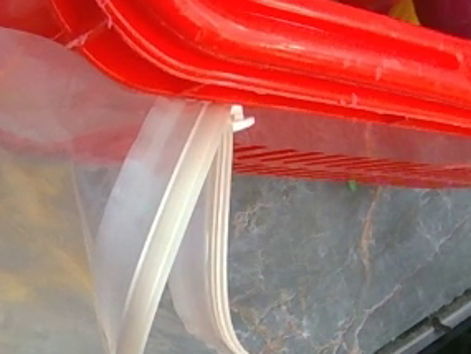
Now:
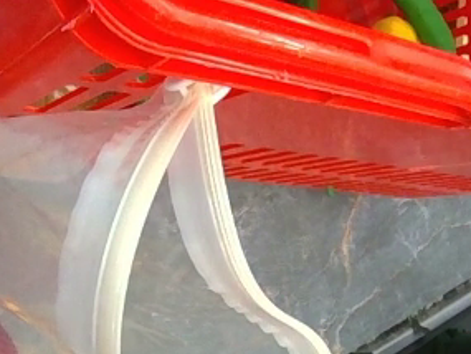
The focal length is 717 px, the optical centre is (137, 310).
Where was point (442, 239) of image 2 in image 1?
[464, 230]
